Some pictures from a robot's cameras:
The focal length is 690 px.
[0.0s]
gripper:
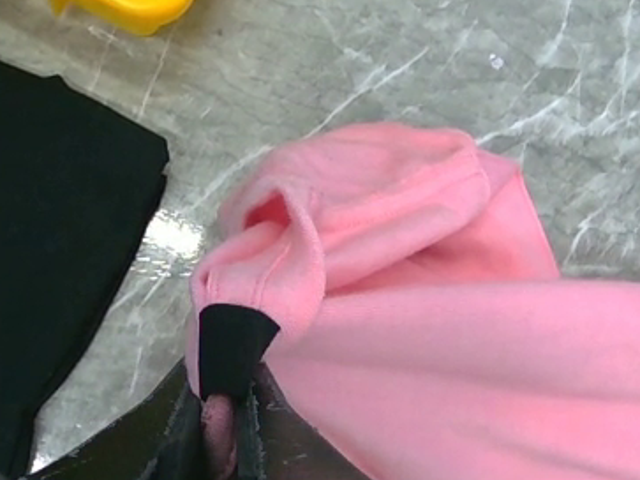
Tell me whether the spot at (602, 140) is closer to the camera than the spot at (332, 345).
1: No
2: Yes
1
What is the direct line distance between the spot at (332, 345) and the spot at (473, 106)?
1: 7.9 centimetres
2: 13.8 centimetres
2
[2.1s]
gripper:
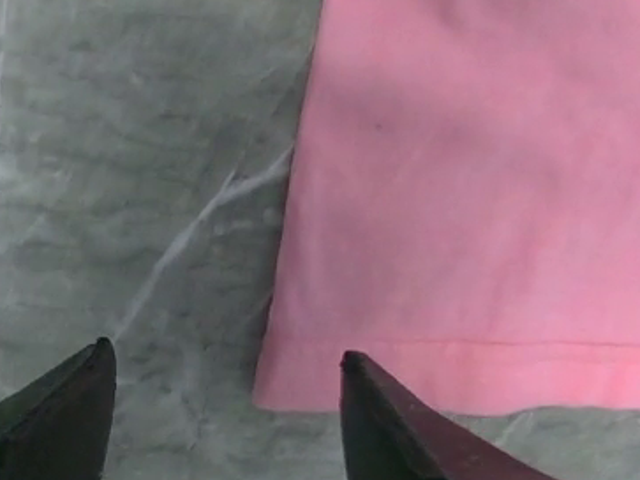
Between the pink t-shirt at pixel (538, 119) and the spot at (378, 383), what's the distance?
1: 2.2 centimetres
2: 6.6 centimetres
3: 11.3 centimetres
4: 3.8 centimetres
3
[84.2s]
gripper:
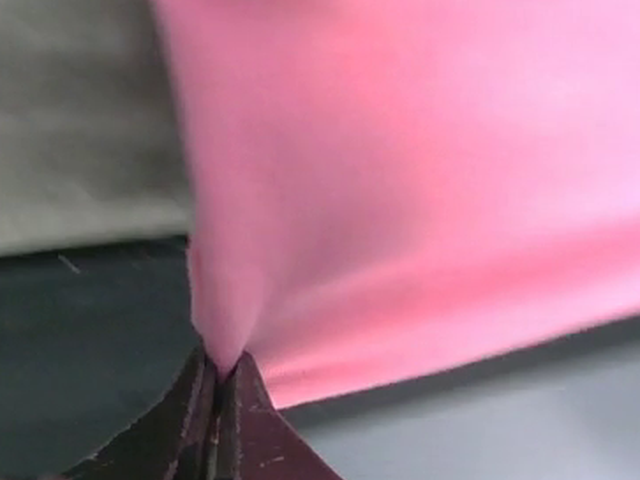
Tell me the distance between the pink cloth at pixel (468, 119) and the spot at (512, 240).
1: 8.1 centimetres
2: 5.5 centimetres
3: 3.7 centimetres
3
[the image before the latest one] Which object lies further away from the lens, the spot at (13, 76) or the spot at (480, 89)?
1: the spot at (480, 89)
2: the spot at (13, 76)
1
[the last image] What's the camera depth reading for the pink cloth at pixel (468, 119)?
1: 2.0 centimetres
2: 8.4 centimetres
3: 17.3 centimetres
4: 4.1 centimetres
3
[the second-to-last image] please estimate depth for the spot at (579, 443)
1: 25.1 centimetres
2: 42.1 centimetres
1
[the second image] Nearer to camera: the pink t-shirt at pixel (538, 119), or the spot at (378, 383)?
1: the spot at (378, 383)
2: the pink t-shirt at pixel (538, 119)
1
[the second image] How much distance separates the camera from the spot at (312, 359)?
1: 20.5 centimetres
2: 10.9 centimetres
1
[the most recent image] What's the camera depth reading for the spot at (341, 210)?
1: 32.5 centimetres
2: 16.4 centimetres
2
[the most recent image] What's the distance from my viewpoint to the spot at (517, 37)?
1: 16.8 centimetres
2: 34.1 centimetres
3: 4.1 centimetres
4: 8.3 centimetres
1
